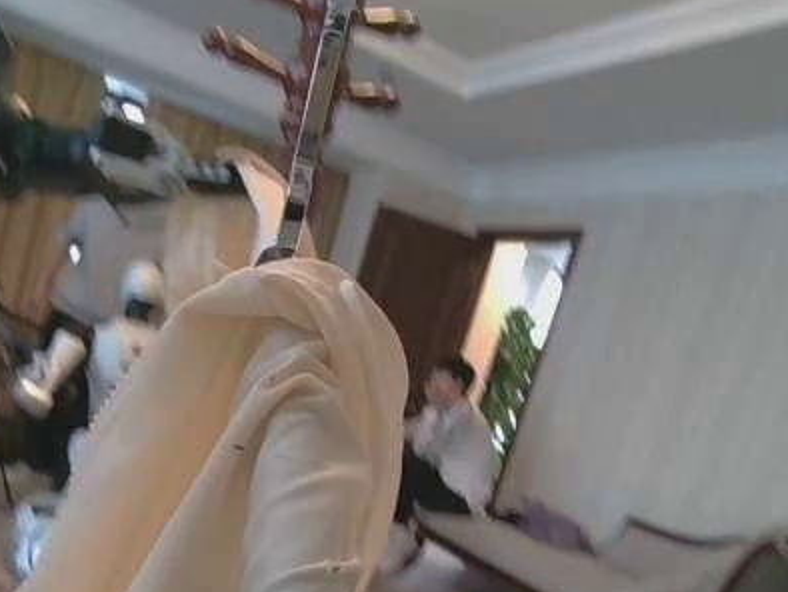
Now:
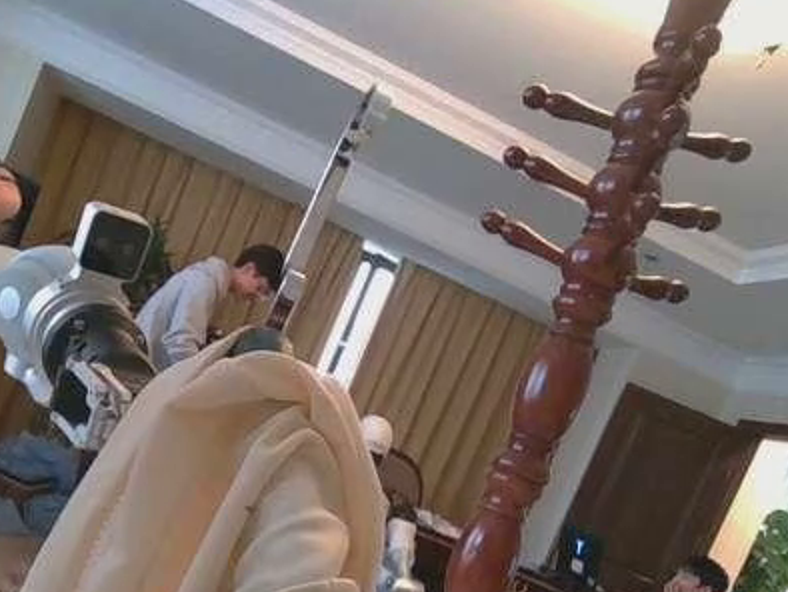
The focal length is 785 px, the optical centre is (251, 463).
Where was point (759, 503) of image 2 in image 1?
[498, 302]
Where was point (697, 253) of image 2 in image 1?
[421, 66]
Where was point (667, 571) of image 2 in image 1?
[425, 372]
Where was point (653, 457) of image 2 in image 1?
[408, 272]
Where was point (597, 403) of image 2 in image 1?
[354, 226]
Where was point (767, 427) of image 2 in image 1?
[498, 232]
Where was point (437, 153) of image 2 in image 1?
out of view
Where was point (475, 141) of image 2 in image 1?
out of view
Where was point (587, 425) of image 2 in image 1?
[347, 249]
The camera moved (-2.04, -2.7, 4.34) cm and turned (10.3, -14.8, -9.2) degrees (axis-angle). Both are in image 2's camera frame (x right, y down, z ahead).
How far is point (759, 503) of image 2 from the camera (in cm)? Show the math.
In image 1: (498, 302)
Lens distortion: small
With the camera's turn undone = (498, 302) rotated by (-10.3, 14.8, 9.2) degrees = (754, 498)
Shift in x = 754 - 759 = -5 px, too small to triangulate
Depth by eye: about 434.6 cm
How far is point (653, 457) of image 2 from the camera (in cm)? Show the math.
In image 1: (408, 272)
Lens distortion: small
With the camera's turn undone = (408, 272) rotated by (-10.3, 14.8, 9.2) degrees = (648, 452)
Shift in x = 648 - 653 = -5 px, too small to triangulate
Depth by eye: about 460.0 cm
